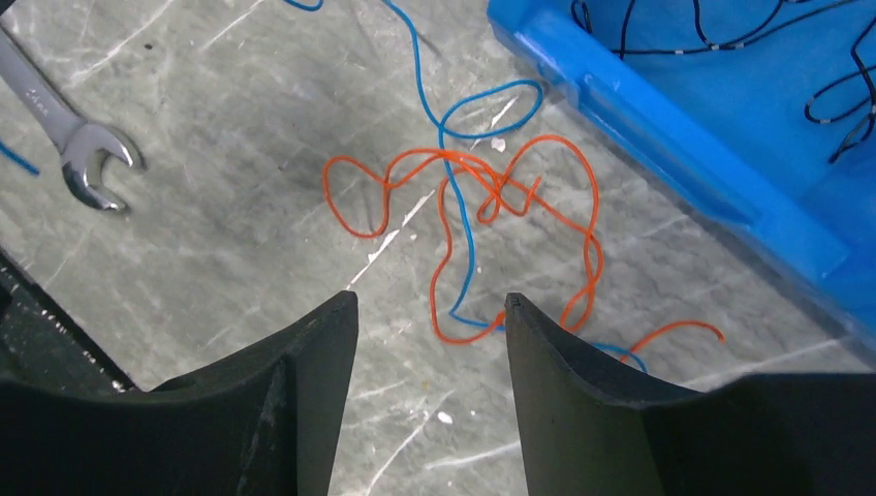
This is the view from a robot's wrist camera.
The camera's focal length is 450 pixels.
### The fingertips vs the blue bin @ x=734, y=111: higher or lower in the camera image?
lower

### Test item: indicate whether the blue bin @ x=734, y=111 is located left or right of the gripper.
right

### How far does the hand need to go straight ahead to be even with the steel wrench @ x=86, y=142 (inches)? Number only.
4.8

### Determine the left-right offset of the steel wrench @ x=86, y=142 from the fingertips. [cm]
19.7 left

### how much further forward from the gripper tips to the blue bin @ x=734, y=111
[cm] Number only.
7.9

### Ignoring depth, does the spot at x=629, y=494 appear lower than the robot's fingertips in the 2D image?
yes

